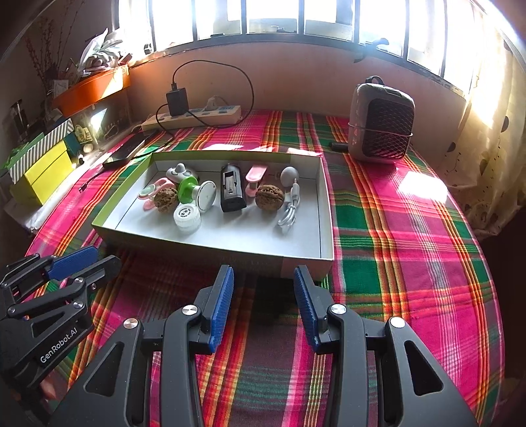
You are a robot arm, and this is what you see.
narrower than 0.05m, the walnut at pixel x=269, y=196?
yes
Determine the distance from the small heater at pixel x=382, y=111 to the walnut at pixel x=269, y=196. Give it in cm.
21.5
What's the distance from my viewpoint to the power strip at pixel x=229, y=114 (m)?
0.390
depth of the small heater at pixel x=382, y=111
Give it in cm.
22.4
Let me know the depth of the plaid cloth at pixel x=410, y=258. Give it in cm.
17.0
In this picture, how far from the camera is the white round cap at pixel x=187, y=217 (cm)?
18.8
